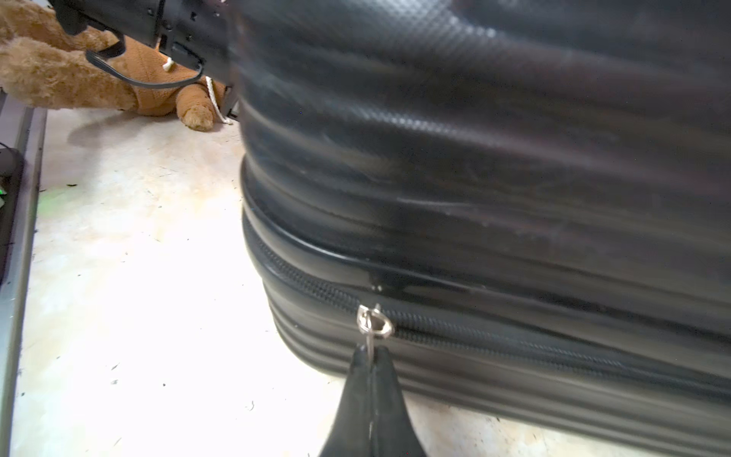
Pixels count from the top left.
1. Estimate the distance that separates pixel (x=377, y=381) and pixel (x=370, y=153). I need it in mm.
Close to 61 mm.
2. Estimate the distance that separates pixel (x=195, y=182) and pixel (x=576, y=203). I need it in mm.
Close to 367 mm.
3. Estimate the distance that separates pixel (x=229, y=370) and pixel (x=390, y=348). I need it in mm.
Close to 129 mm.
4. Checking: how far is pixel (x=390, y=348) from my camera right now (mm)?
Roughly 123 mm from the viewpoint.
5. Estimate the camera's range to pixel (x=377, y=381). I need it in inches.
It's 3.0 in away.
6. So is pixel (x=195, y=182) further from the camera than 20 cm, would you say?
yes
